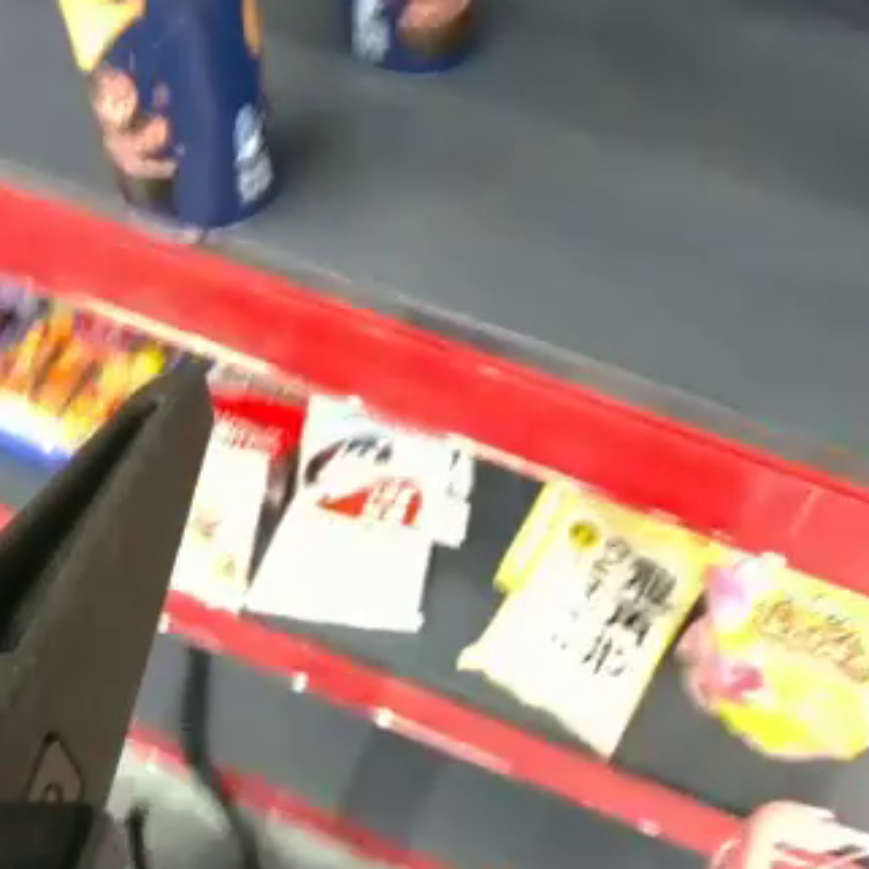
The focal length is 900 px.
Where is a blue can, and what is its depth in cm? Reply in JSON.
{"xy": [161, 12], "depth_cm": 27.2}
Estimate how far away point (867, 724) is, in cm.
59.9
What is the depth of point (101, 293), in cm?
37.2
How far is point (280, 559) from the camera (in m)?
0.708
